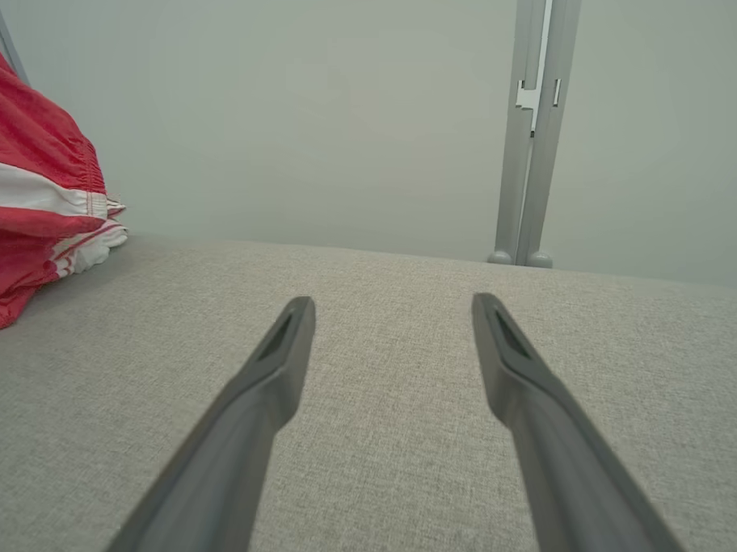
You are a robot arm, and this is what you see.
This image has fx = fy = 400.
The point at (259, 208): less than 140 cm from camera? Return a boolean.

true

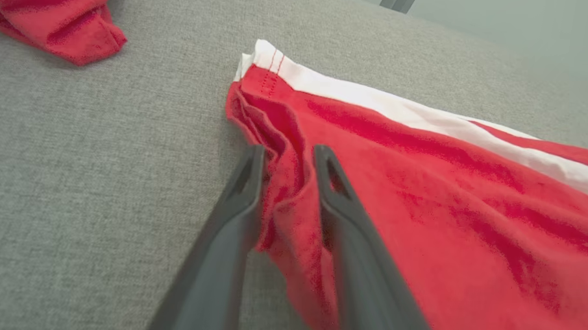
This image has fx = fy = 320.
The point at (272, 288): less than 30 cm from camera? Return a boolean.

true

